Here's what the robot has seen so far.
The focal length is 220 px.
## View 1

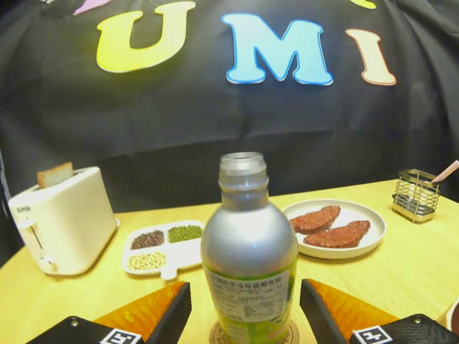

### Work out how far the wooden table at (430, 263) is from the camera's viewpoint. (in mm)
The estimated depth of the wooden table at (430, 263) from the camera is 202 millimeters.

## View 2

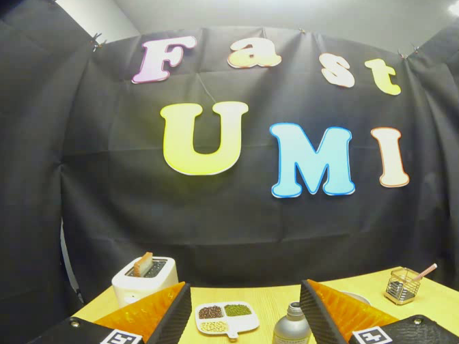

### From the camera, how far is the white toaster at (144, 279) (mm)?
The estimated depth of the white toaster at (144, 279) from the camera is 404 millimeters.

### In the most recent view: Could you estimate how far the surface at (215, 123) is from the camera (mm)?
The camera's distance to the surface at (215, 123) comes out to 806 millimeters.

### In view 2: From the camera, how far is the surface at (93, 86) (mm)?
The surface at (93, 86) lies at roughly 822 millimeters from the camera.

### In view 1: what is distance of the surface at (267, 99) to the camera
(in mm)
The distance from the camera to the surface at (267, 99) is 612 millimeters.

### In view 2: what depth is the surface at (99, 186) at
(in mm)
The surface at (99, 186) has a depth from the camera of 737 millimeters.

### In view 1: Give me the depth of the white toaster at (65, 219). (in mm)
The distance between the lens and the white toaster at (65, 219) is 257 millimeters.

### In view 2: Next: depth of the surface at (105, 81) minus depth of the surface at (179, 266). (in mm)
Along the depth axis, the surface at (105, 81) lies beyond the surface at (179, 266) by 121 millimeters.

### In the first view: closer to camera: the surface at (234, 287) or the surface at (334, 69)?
Of the surface at (334, 69) and the surface at (234, 287), the one nearer the lens is the surface at (234, 287).

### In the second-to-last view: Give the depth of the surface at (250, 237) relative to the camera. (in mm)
The camera is separated from the surface at (250, 237) by 105 millimeters.

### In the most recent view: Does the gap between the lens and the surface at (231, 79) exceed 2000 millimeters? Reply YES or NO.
NO

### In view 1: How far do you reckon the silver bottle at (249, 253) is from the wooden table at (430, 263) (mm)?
The estimated distance from the wooden table at (430, 263) to the silver bottle at (249, 253) is 323 millimeters.

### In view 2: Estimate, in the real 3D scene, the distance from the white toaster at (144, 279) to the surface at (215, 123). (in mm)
distance from the white toaster at (144, 279) to the surface at (215, 123) is roughly 627 millimeters

